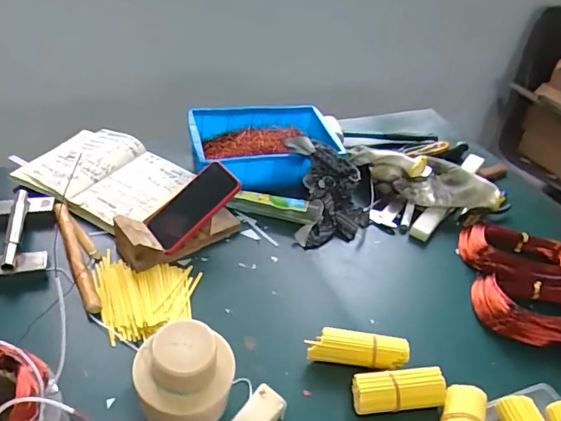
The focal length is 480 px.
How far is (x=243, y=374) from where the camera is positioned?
63.2cm

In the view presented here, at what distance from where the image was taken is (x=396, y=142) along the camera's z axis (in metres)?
1.12

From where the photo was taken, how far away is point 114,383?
59.9 cm

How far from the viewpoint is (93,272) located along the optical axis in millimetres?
723

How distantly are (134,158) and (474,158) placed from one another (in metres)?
0.69

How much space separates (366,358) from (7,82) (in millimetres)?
1065

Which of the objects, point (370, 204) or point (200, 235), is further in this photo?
point (370, 204)

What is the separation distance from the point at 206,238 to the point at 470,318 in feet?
1.43

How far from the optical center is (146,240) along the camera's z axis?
28.34 inches

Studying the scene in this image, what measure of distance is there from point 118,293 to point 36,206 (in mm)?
231

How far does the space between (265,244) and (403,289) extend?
24.0 centimetres

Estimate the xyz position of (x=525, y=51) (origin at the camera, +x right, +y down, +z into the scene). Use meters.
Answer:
(0.870, -0.566, 1.784)

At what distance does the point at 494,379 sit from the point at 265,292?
0.34 meters

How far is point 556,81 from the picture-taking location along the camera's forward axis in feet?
5.36

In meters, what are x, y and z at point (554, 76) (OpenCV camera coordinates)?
(0.897, -0.440, 1.650)

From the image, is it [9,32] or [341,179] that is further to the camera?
[9,32]

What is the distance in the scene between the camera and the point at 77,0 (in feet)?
3.34

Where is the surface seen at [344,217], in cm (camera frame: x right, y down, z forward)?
(11.4, 1.3, 88.2)

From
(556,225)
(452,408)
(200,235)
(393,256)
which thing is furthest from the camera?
(556,225)

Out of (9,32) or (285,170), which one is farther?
(9,32)

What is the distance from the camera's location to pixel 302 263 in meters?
0.81

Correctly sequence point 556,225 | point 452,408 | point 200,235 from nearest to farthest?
point 452,408, point 200,235, point 556,225

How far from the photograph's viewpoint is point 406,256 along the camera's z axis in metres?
0.88
